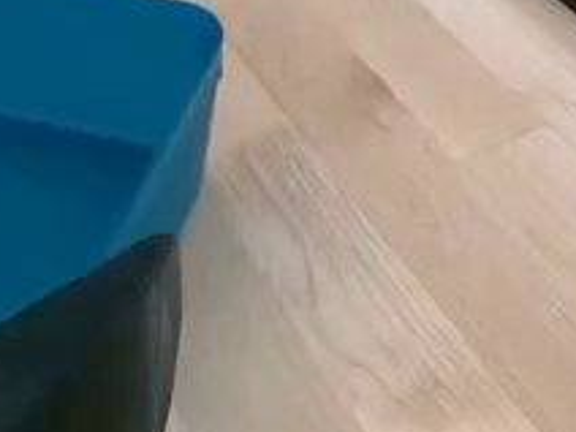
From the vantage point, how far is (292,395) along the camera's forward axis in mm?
282

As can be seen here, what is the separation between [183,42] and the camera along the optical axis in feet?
1.007

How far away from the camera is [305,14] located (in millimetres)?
405

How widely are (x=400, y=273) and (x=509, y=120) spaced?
95 mm

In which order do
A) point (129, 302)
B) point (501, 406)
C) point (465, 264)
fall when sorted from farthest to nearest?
point (465, 264) > point (501, 406) > point (129, 302)

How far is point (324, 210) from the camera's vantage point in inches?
13.00

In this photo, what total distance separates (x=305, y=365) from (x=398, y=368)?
30 millimetres

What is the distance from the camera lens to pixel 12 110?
1.157ft

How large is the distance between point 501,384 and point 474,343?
16 mm

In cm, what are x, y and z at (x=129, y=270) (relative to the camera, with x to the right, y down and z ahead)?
(-1.7, 0.6, 9.4)

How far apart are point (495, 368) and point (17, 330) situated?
233 millimetres

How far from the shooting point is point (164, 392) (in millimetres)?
100

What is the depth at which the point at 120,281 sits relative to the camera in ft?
0.298

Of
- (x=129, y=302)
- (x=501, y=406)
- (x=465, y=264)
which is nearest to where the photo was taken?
(x=129, y=302)

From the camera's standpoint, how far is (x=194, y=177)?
1.038 ft

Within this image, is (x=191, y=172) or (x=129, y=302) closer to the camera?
(x=129, y=302)

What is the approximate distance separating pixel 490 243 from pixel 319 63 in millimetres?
115

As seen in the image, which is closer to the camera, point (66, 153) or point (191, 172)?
point (191, 172)

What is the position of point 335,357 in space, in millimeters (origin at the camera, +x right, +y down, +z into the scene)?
(16, 45, 291)

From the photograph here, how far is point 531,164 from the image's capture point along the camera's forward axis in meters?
0.349

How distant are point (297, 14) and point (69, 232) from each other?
156 millimetres

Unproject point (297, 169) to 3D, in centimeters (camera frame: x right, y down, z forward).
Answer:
(0.4, -1.8, 34.3)
